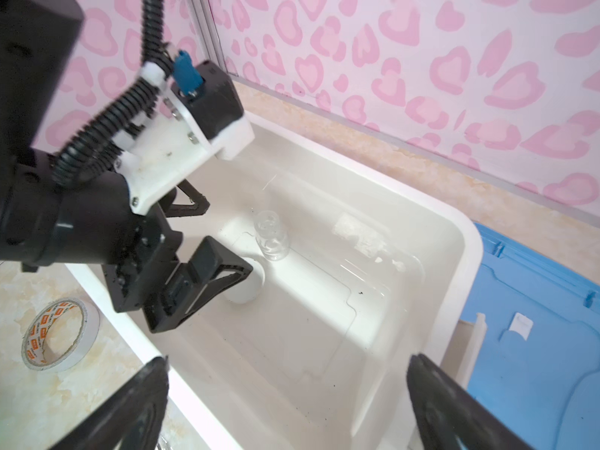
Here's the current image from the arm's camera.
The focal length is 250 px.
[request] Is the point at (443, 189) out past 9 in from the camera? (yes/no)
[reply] yes
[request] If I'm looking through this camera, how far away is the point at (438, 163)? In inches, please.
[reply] 18.6 in
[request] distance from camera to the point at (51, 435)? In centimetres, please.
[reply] 29.5 cm
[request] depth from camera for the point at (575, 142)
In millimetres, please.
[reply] 374 mm
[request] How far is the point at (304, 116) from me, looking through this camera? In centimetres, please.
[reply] 55.8 cm
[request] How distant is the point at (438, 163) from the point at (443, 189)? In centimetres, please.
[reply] 5.8 cm
